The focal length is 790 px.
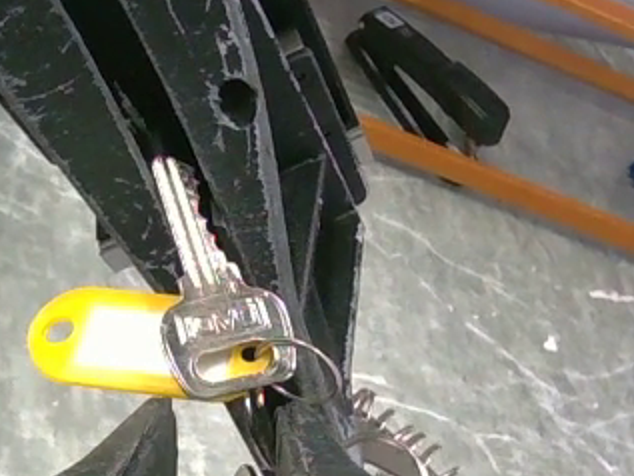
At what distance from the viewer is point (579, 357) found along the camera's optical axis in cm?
59.2

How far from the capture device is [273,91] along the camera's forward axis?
0.182m

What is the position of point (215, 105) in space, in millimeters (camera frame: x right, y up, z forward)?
(-20, 26, 156)

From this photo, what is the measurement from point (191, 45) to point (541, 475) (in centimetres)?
46.0

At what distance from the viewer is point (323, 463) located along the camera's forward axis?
10.5 centimetres

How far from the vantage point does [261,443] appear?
0.156 meters

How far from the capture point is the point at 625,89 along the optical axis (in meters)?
0.751

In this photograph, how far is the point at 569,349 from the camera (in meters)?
0.593

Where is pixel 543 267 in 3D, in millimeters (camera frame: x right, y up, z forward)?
(174, -24, 626)

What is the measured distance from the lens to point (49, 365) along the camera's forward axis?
0.143m

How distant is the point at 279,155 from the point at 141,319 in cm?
6.1

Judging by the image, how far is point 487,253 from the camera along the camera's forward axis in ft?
2.012

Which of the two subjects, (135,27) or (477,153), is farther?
(477,153)

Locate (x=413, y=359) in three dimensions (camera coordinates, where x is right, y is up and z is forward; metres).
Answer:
(0.065, -0.084, 0.541)

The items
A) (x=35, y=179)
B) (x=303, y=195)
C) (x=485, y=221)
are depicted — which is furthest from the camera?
(x=485, y=221)

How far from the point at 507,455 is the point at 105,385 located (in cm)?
43.5

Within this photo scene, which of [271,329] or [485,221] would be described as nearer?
[271,329]

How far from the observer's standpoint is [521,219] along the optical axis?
64.3cm

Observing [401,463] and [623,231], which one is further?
[623,231]

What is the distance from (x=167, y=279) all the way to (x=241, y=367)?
0.028 m

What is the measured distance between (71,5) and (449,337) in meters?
0.442

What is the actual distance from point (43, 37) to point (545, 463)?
477 mm

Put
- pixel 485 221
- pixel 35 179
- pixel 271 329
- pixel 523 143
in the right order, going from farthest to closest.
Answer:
pixel 523 143
pixel 485 221
pixel 35 179
pixel 271 329
